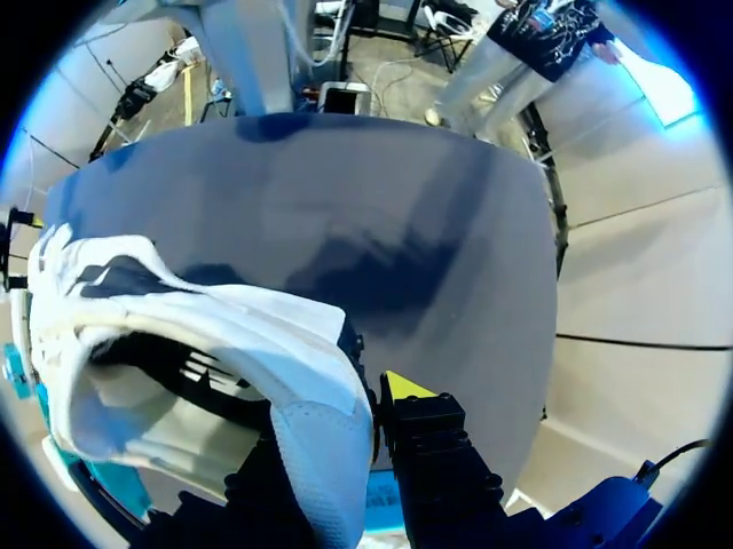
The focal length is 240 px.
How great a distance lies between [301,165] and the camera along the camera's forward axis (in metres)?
0.354

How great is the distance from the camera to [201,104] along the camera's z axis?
1055 mm

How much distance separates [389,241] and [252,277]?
0.214 metres

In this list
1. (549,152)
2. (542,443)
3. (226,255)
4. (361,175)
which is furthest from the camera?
(549,152)

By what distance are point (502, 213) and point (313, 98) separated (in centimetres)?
103.9

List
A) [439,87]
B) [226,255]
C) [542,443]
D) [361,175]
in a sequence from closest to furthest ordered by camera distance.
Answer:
[226,255], [361,175], [542,443], [439,87]

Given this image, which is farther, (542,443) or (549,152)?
(549,152)

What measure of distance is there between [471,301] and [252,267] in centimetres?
35.3

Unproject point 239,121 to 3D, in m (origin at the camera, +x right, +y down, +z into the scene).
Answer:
(-0.237, -0.302, 0.343)

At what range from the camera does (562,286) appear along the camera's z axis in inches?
44.71

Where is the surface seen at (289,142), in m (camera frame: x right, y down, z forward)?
(-0.130, -0.237, 0.354)

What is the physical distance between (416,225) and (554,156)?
75.14 inches

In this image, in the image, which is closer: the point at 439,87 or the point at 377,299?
the point at 377,299

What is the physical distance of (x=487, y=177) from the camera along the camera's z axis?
16.00 inches

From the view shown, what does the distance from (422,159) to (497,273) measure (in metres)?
0.247

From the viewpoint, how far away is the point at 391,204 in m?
0.371

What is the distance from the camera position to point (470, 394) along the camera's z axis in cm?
36.7

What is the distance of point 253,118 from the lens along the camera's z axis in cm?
34.7

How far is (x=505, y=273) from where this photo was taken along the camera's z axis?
39.5 cm

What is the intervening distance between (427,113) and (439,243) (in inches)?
54.17

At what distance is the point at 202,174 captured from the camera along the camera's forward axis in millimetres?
327

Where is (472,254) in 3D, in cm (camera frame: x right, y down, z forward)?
(18.5, -4.4, 38.6)

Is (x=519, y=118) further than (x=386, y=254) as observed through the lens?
Yes
